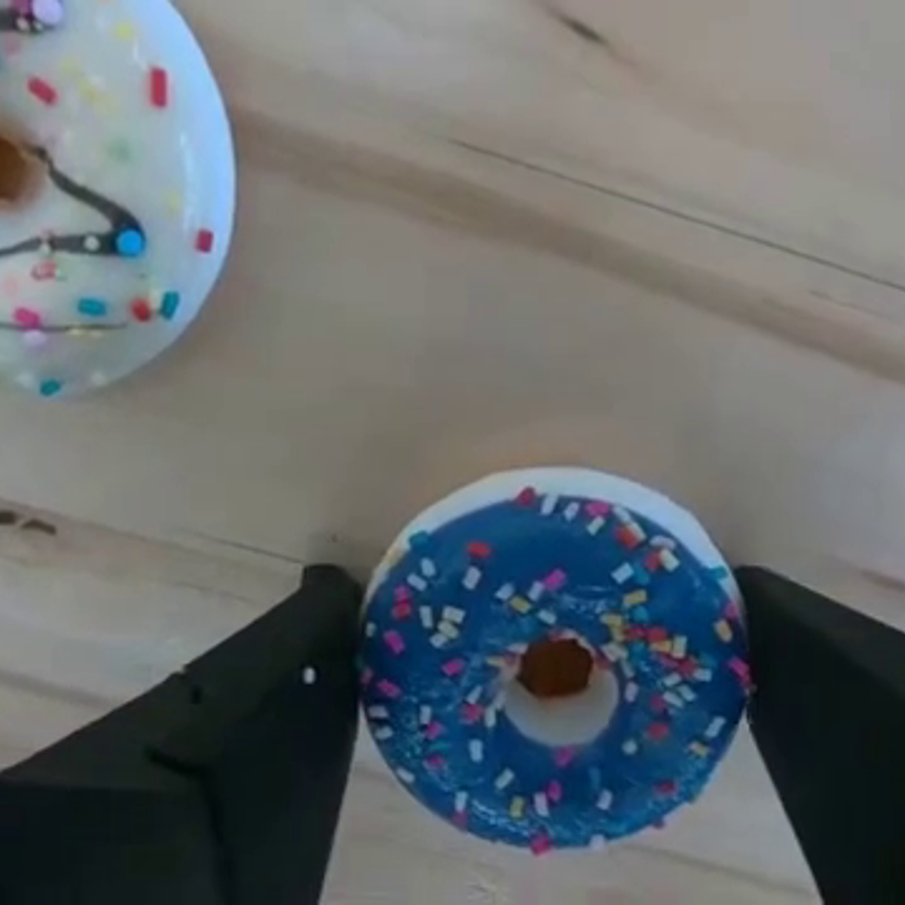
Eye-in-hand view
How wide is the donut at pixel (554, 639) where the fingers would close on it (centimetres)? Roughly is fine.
4
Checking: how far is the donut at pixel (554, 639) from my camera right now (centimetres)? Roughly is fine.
10
